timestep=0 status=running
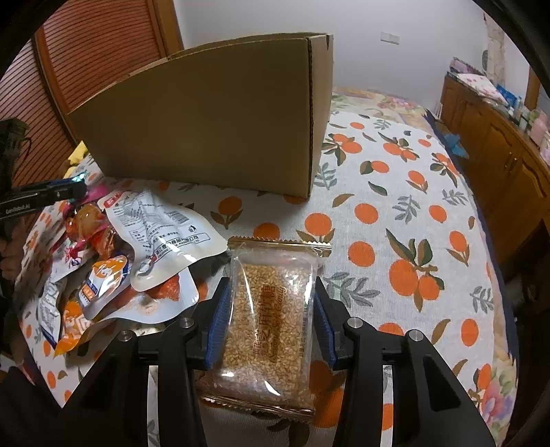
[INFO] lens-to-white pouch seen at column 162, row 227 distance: 13 cm
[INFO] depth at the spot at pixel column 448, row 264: 12 cm
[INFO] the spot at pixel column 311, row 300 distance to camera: 10 cm
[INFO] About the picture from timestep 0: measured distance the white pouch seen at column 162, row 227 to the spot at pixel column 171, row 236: 1 cm
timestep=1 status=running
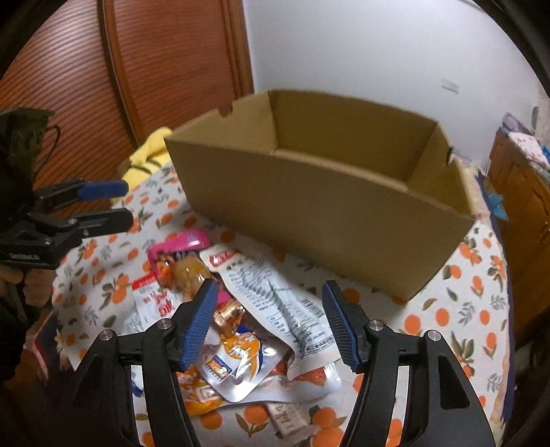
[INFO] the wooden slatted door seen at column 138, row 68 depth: 53 cm
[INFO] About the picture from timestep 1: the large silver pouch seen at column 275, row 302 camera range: 17 cm
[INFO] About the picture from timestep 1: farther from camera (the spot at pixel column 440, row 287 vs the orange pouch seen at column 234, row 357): the spot at pixel column 440, row 287
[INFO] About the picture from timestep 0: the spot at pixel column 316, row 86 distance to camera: 11 cm
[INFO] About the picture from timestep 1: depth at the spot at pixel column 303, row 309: 17 cm
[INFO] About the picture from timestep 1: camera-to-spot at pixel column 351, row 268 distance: 19 cm
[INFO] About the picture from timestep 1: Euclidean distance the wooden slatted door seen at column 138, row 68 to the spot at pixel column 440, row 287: 106 cm
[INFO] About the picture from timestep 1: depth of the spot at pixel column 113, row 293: 21 cm
